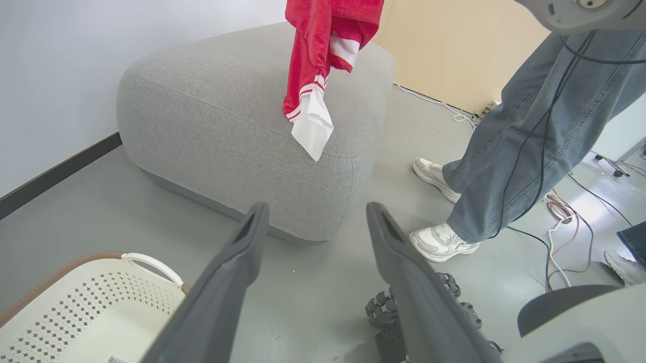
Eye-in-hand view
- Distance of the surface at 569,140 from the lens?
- The depth is 50.9cm.
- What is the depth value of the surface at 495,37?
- Approximately 135.3cm.
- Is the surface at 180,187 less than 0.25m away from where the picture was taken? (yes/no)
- no
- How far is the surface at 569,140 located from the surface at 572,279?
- About 65.1cm apart.
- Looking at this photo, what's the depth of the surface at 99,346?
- Depth: 40.0cm.
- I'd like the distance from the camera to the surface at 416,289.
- Its depth is about 7.0cm.
